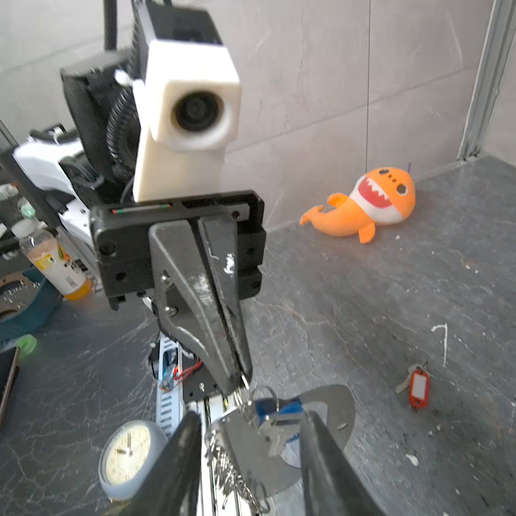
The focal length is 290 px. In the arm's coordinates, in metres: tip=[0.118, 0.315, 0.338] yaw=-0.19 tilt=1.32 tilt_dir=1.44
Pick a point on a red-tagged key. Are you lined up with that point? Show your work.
Red-tagged key: at (418, 386)
Going straight down, the gripper lands: below the picture
Offset right in the picture ≈ 0.164 m
Offset up in the picture ≈ 0.147 m
Picture right, in the arm's axes = (cos(yaw), sin(yaw)) = (cos(-0.19), sin(-0.19)) = (0.982, -0.189)
Picture up, in the arm's axes = (-sin(yaw), cos(yaw)) = (0.189, 0.982)
Move = offset right × picture right + offset up × picture up = 0.164 × (0.982, -0.189) + 0.147 × (0.189, 0.982) = (0.189, 0.113) m
New position = tip + move = (0.118, 0.315) + (0.189, 0.113) = (0.307, 0.428) m
Distance to move = √(0.189² + 0.113²) = 0.220 m
Lined up (within 0.02 m)? 0.220 ≥ 0.02, so no
